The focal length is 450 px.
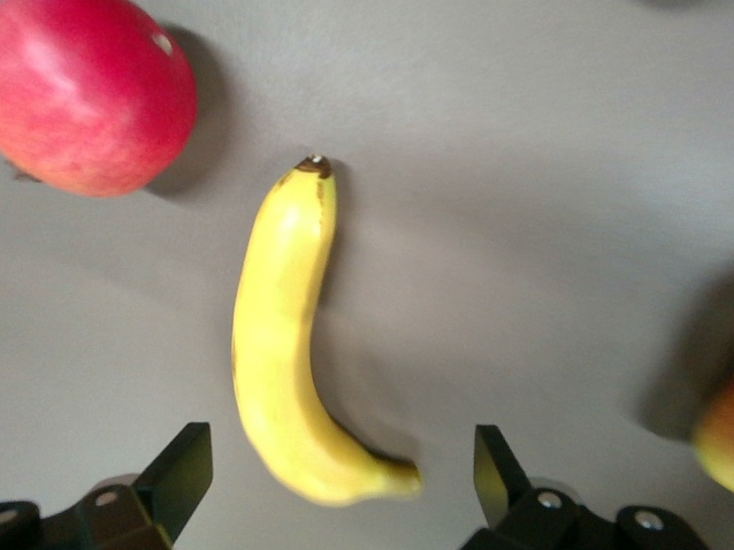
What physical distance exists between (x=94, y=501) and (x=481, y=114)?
0.194 m

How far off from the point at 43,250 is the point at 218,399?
0.428 ft

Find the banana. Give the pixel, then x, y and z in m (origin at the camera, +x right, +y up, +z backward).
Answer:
[281,344], at (-0.040, -0.032, -0.208)

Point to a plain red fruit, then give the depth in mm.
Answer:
(91, 91), 154 mm

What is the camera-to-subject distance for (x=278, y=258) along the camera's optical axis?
0.636 ft

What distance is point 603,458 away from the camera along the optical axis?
24.4 centimetres

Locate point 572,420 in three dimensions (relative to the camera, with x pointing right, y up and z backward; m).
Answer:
(0.112, -0.079, -0.239)

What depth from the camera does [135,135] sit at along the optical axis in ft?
0.544

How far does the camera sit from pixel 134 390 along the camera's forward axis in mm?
275

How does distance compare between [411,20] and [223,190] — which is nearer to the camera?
[411,20]

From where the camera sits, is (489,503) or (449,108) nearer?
(489,503)

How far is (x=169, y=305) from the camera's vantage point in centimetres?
25.2

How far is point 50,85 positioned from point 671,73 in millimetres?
236

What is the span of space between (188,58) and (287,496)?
0.258 m

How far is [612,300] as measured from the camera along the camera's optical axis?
216 mm

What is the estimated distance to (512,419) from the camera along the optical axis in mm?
244

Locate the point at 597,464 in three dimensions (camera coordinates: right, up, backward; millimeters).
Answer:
(129, -106, -246)

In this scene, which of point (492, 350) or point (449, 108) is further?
point (492, 350)

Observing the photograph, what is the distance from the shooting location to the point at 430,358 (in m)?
0.240
